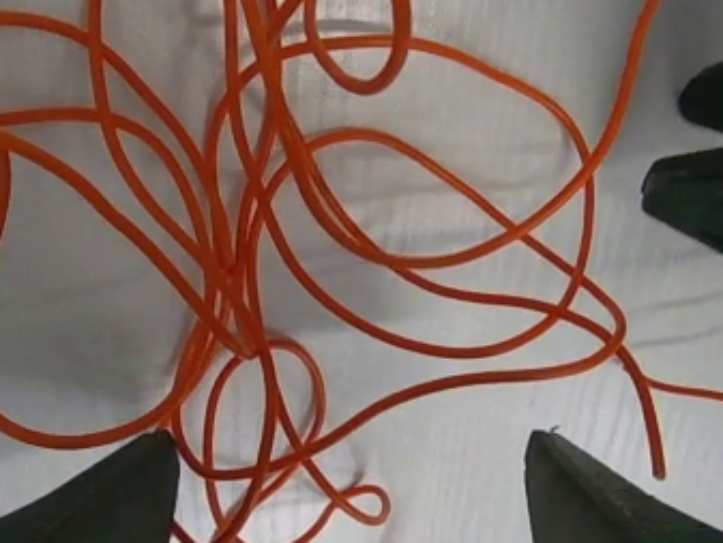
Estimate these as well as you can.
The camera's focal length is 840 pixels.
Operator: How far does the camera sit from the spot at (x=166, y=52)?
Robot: about 13.2 cm
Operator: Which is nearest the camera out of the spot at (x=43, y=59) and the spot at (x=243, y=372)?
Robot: the spot at (x=43, y=59)
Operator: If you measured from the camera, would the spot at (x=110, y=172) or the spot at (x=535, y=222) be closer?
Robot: the spot at (x=110, y=172)
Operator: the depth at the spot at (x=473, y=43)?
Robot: about 15.2 cm
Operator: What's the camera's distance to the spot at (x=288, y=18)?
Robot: about 13.7 cm
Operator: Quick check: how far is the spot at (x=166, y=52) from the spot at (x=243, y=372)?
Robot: about 6.0 cm
